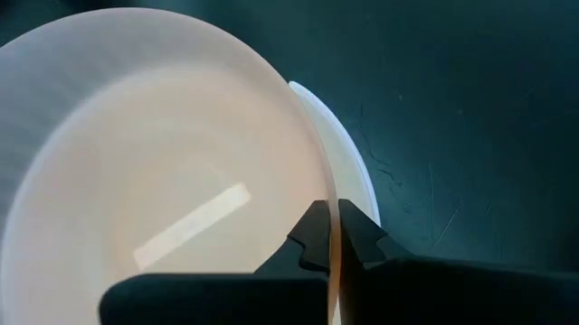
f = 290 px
pixel (550, 78) depth beyond pixel (44, 184) (centimetres)	7.3
pixel (491, 142) camera depth (centimetres)	22.5
pixel (358, 255) depth estimate (centimetres)	6.5
pixel (366, 20) depth (centimetres)	27.8
